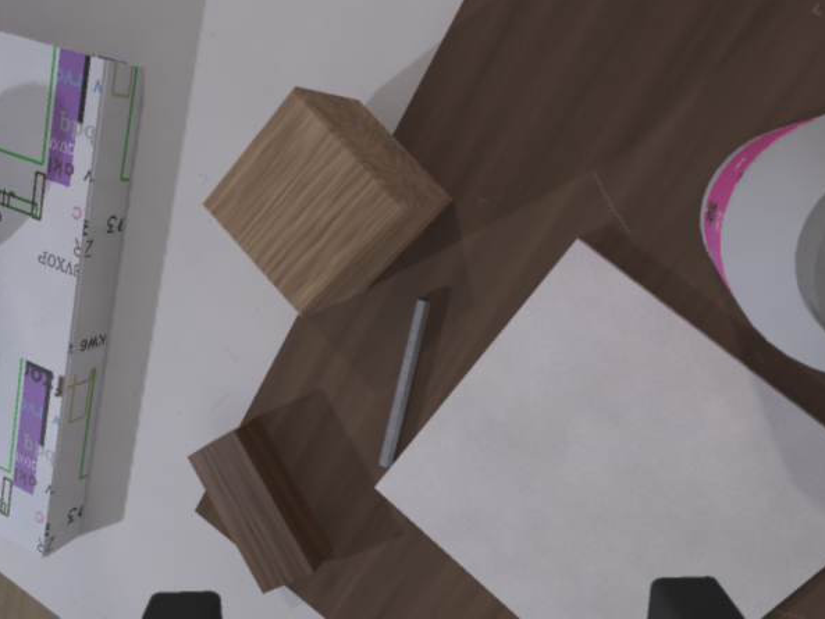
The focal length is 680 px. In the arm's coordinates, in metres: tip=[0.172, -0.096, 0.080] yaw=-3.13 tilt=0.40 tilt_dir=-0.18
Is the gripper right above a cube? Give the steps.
Cube: pixel (324, 199)
Going straight down, the gripper lands at: (542, 397)
Offset right in the picture ≈ -0.050 m
Offset up in the picture ≈ 0.059 m
Picture right, in the arm's axes = (cos(yaw), sin(yaw)) = (cos(-3.13), sin(-3.13)) = (-1.000, -0.012)
Picture up, in the arm's axes = (-sin(yaw), cos(yaw)) = (0.012, -1.000)
Move = offset right × picture right + offset up × picture up = -0.050 × (-1.000, -0.012) + 0.059 × (0.012, -1.000) = (0.051, -0.058) m
New position = tip + move = (0.172, -0.096) + (0.051, -0.058) = (0.223, -0.154) m
Distance to move = √(0.051² + (-0.058)²) = 0.077 m
Lined up (within 0.02 m)? 0.077 ≥ 0.02, so no
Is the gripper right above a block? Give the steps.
Block: pixel (260, 505)
Going straight down, the gripper lands at: (542, 397)
Offset right in the picture ≈ -0.091 m
Offset up in the picture ≈ -0.045 m
Picture right, in the arm's axes = (cos(yaw), sin(yaw)) = (cos(-3.13), sin(-3.13)) = (-1.000, -0.012)
Picture up, in the arm's axes = (-sin(yaw), cos(yaw)) = (0.012, -1.000)
Move = offset right × picture right + offset up × picture up = -0.091 × (-1.000, -0.012) + (-0.045) × (0.012, -1.000) = (0.090, 0.046) m
New position = tip + move = (0.172, -0.096) + (0.090, 0.046) = (0.262, -0.050) m
Distance to move = √(0.090² + 0.046²) = 0.101 m
Lined up (within 0.02 m)? 0.101 ≥ 0.02, so no
